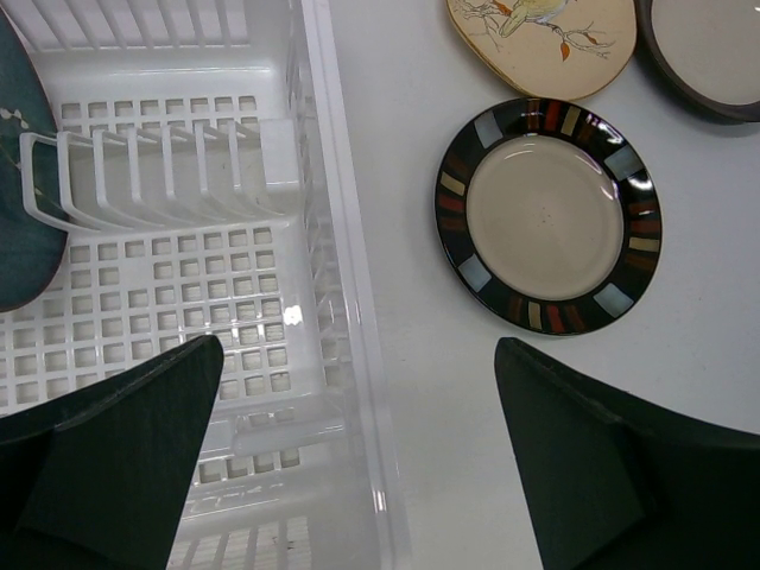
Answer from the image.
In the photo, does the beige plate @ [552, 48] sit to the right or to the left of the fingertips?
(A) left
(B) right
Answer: B
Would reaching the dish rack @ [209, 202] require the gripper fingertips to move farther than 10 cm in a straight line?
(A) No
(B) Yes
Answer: B
